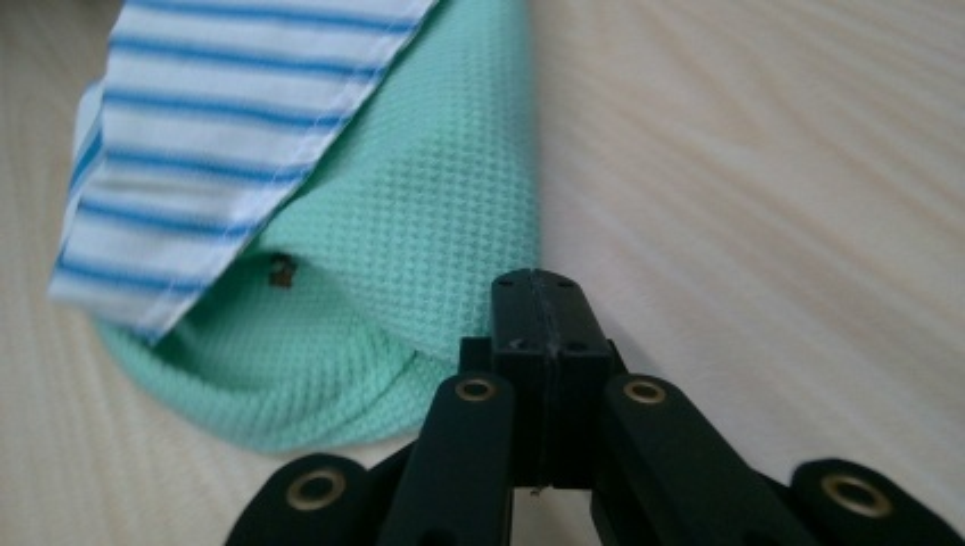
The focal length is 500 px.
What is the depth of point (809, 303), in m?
0.12
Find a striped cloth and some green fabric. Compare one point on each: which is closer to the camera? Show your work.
Striped cloth: at (215, 112), depth ≈ 15.2 cm
Green fabric: at (310, 365), depth ≈ 9.7 cm
Depths: 9.7 < 15.2
Closer to the camera: green fabric
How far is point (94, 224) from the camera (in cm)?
14.2
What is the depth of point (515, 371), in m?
0.07
